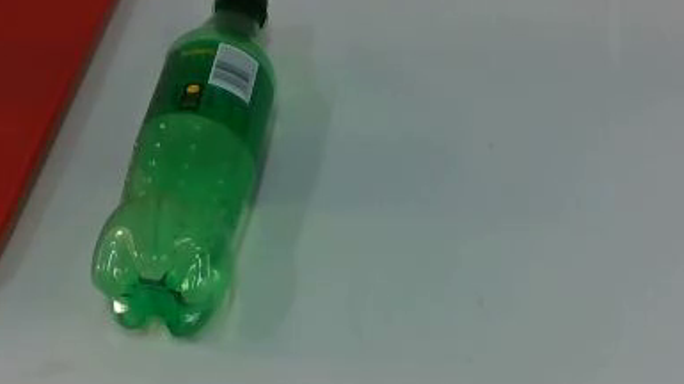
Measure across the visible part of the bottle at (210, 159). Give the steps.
Actual size: about 6.1 cm
Endpoints: (138, 141), (258, 172)
Size in pixels = sqrt((258 - 138)^2 + (172 - 141)^2) = 124 px
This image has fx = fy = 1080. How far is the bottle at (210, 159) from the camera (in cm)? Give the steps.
Distance = focal length * actual size / size in pixels = 1080 * 6.1 / 124 = 53.1 cm
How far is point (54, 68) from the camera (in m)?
0.64
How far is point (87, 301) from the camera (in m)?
0.53
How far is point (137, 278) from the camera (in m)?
0.48
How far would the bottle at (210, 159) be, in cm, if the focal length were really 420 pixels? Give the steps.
Distance = focal length * actual size / size in pixels = 420 * 6.1 / 124 = 20.7 cm
